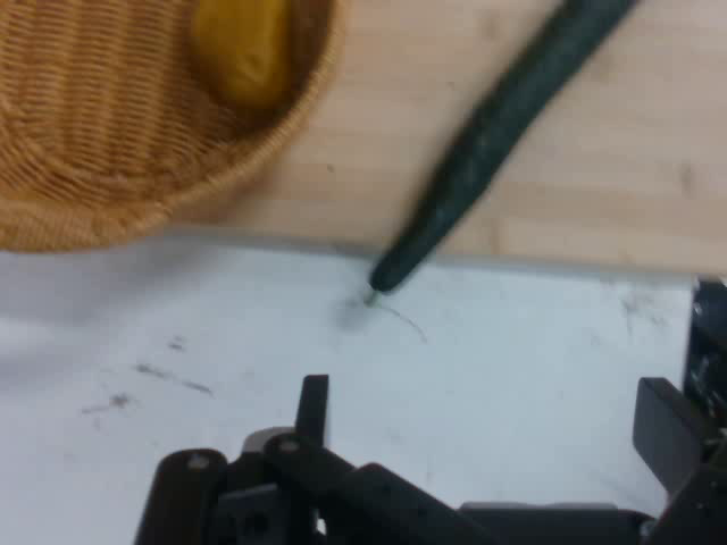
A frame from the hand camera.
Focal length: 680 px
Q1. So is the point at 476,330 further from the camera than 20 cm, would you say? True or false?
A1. True

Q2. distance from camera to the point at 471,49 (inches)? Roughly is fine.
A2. Roughly 17 in.

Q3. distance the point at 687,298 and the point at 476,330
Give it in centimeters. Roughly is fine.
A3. Straight line: 13 cm.

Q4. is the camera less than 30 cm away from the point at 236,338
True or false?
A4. False

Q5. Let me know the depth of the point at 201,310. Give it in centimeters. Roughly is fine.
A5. Depth: 40 cm.

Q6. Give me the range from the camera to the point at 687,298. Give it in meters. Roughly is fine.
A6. 0.41 m from the camera.

